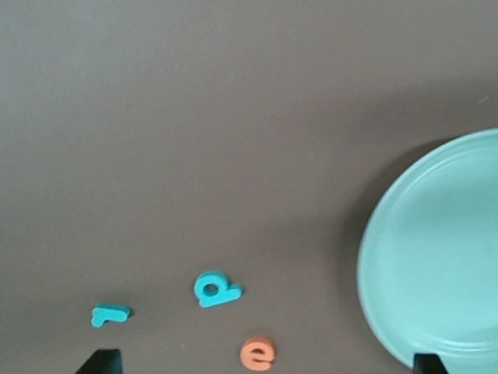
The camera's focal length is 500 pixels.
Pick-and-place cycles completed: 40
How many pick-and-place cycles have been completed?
40 cycles
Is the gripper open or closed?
Open
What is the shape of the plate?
Round
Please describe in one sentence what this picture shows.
The picture shows a brownish-grey surface holding two blue pieces and one orange piece, with a pale turquoise plate partly visible at the right and dark gripper tips at the bottom edge.
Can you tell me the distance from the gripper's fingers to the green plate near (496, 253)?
Around 263 mm, I'd say.
